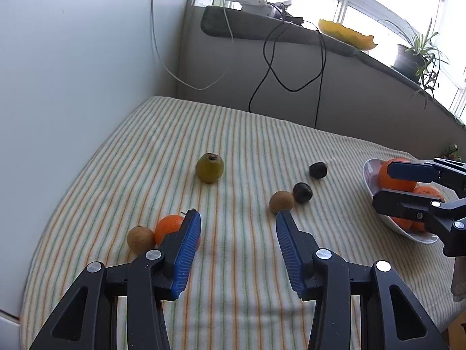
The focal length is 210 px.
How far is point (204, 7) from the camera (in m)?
0.421
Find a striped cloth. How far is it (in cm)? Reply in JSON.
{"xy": [239, 320], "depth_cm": 12.4}
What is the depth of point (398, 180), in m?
0.241
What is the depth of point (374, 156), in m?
0.377
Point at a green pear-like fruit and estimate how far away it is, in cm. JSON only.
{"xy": [209, 166], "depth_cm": 22.4}
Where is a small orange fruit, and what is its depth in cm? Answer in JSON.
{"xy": [170, 224], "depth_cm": 14.8}
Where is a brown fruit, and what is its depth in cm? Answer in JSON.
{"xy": [282, 199], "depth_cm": 21.3}
